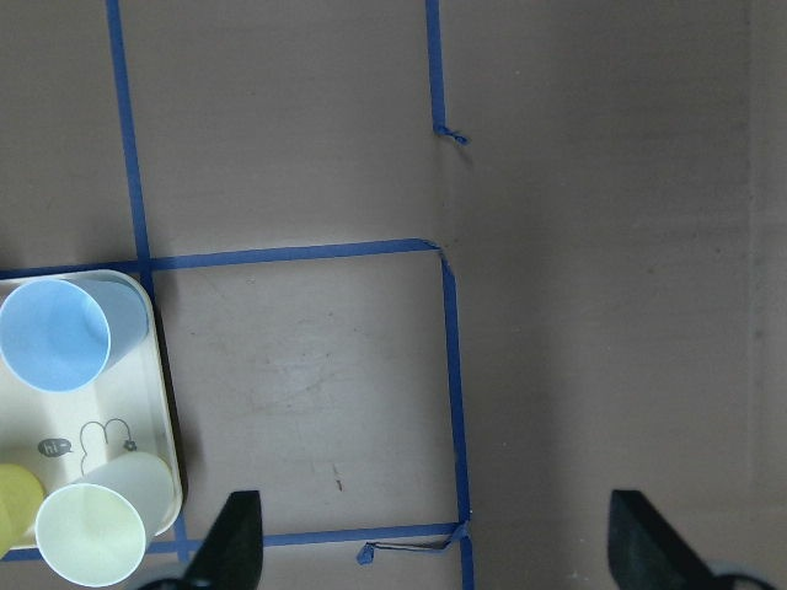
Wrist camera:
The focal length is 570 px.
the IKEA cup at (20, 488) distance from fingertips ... 43.1 cm
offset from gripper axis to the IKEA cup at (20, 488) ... left 31.1 cm, down 12.5 cm
